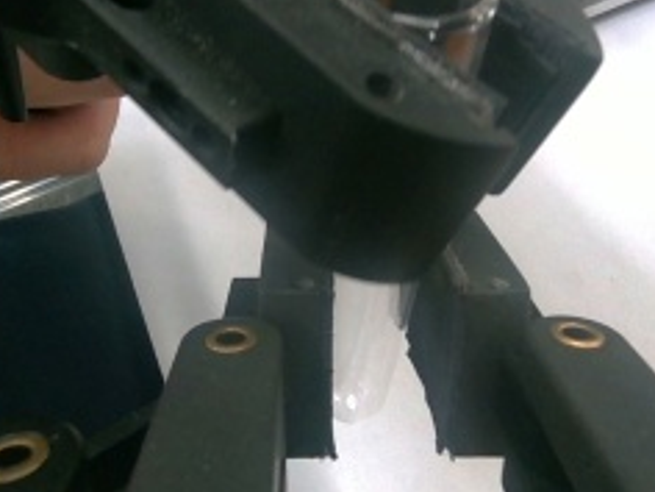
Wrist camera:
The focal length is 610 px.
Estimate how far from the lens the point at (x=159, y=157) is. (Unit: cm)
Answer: 28
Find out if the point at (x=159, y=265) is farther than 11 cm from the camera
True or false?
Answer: true
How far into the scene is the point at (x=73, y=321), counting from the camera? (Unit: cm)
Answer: 29
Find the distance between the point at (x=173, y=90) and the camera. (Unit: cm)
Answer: 6
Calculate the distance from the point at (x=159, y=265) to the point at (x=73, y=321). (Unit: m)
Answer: 0.09
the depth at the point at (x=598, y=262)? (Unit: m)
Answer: 0.21
